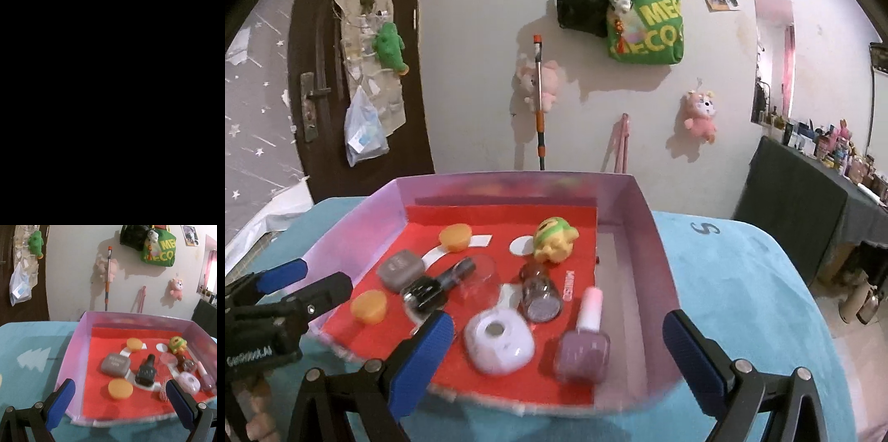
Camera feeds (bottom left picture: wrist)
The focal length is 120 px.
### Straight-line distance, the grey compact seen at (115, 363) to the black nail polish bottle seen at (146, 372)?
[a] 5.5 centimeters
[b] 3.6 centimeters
a

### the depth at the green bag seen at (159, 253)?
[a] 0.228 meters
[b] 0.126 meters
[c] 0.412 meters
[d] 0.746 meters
d

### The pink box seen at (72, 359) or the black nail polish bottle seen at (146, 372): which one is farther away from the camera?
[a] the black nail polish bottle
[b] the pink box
a

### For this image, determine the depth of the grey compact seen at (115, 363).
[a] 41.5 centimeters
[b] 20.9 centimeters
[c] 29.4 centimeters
b

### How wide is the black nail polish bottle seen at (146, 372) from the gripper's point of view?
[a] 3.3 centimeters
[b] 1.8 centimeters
a

